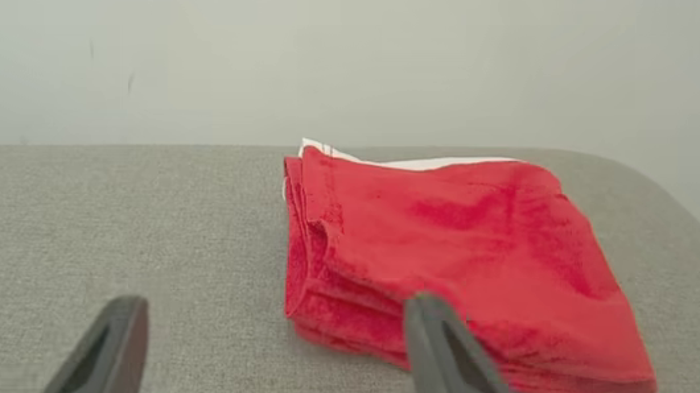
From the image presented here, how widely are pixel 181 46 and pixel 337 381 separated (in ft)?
1.391

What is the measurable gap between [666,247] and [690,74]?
32.5 centimetres

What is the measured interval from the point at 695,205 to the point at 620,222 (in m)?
0.369

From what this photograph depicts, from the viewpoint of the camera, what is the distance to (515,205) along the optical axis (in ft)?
1.123

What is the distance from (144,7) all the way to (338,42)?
17.9 centimetres

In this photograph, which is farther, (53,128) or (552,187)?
(53,128)

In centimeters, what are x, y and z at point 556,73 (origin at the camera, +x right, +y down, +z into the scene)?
(19.7, -11.7, 64.8)

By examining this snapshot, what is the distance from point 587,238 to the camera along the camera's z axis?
0.317 metres

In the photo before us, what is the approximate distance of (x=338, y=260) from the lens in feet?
0.816

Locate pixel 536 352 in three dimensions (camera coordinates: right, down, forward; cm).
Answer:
(7.3, 6.2, 25.8)

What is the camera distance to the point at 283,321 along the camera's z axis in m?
0.298

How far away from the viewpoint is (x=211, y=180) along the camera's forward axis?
0.418 metres

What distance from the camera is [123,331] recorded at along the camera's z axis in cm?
9.2

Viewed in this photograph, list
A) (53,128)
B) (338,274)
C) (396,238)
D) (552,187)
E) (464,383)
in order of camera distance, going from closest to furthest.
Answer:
(464,383)
(338,274)
(396,238)
(552,187)
(53,128)

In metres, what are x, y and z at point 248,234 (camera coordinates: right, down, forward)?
(-0.057, 0.021, 0.361)

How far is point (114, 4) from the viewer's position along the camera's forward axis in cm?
57.7

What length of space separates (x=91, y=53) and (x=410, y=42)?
0.974ft

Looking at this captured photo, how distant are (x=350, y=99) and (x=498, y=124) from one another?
0.152 metres

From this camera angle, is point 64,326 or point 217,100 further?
point 217,100

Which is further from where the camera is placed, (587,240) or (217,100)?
(217,100)

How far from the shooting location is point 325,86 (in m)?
0.633

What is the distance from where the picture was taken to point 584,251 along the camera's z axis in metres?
0.311

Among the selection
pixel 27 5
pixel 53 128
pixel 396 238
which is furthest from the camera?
pixel 53 128
